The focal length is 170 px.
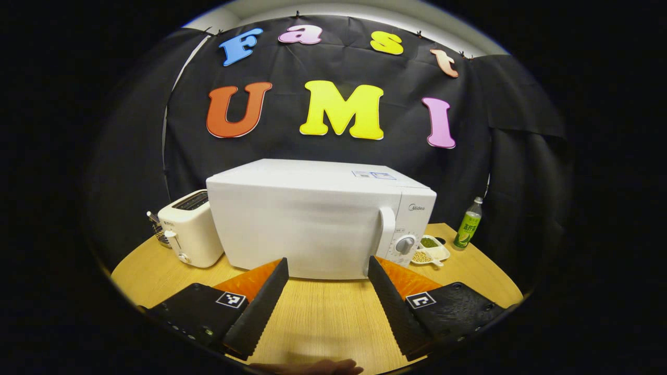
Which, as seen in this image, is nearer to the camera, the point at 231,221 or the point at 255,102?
the point at 231,221

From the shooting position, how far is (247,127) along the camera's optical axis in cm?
57.4

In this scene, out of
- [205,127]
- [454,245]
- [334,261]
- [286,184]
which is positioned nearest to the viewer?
[286,184]

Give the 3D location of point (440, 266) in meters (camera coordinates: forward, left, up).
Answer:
(0.331, -0.288, -0.235)

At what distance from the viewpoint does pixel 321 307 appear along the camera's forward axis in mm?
225

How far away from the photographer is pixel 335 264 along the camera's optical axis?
0.283 metres

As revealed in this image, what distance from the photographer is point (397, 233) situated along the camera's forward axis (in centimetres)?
25.1

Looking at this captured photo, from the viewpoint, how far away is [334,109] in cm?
60.2

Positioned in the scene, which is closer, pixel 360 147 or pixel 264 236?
pixel 264 236

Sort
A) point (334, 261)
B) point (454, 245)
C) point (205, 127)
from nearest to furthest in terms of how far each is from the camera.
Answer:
point (334, 261), point (454, 245), point (205, 127)

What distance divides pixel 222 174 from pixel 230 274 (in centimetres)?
24.5

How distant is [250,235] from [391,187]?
25.0cm

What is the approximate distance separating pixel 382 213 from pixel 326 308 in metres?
0.215

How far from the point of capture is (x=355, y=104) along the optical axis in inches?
23.64

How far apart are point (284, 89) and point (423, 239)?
2.707ft

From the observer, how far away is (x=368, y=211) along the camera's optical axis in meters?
0.244

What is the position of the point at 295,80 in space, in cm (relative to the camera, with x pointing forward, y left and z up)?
(54.3, 15.4, 51.7)

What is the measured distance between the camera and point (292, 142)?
0.623 m

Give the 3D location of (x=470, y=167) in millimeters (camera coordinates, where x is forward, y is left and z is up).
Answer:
(644, -724, 132)

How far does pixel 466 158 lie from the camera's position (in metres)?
0.631

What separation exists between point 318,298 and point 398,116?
75.3 centimetres

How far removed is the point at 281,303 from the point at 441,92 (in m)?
1.024
